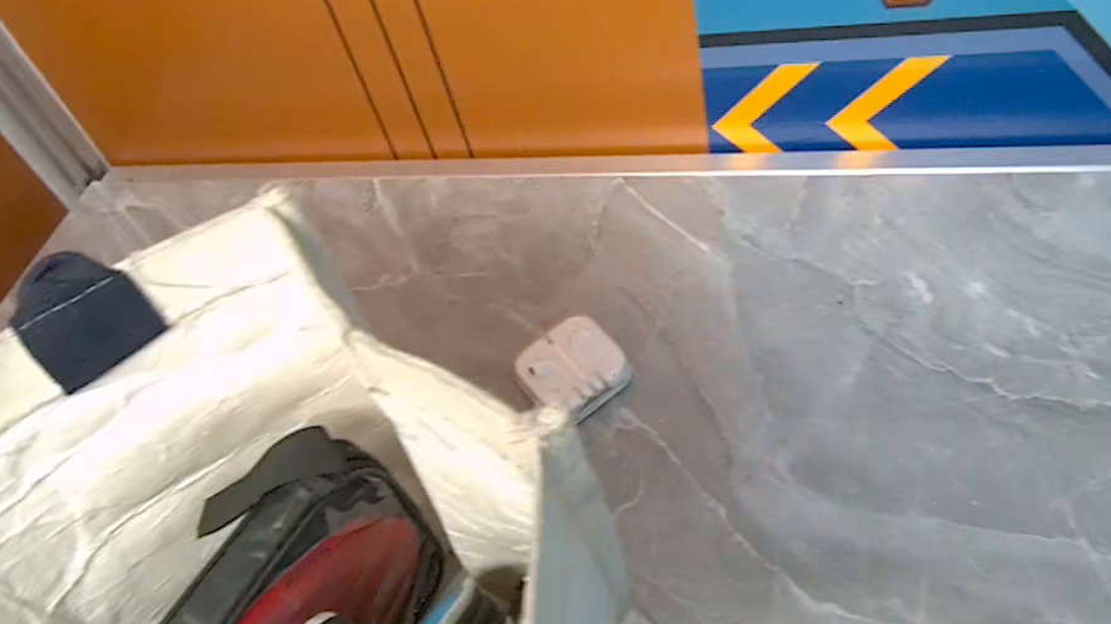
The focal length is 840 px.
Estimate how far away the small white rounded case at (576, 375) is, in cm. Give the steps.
True size ≈ 6.1 cm
Edge pixels: (545, 333), (600, 407)
Size in the image = sqrt((600 - 545)^2 + (407 - 333)^2) = 92 px
Distance from the camera = focal length * true size / size in the image = 840 * 6.1 / 92 = 55.7 cm
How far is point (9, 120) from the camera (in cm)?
76.7
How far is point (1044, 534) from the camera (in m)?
0.41
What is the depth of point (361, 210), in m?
0.69
